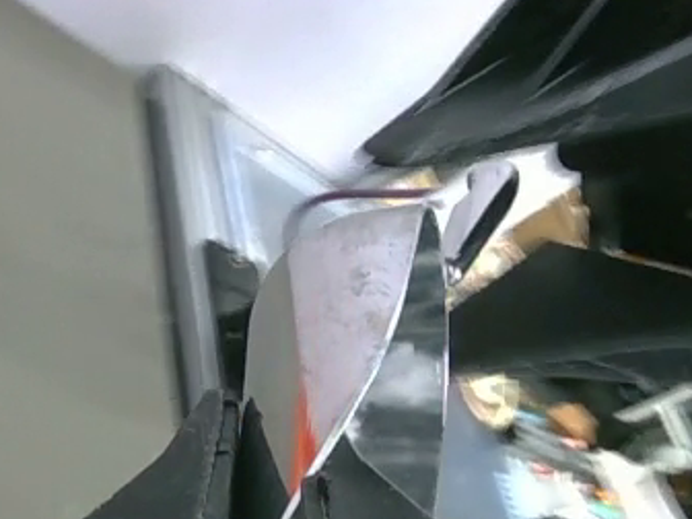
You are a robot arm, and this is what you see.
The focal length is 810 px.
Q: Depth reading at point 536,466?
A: 1.051 meters
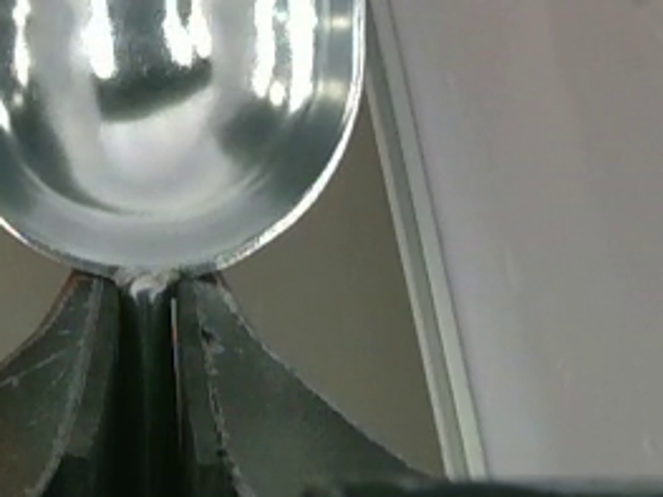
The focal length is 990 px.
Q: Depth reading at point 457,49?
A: 0.440 meters
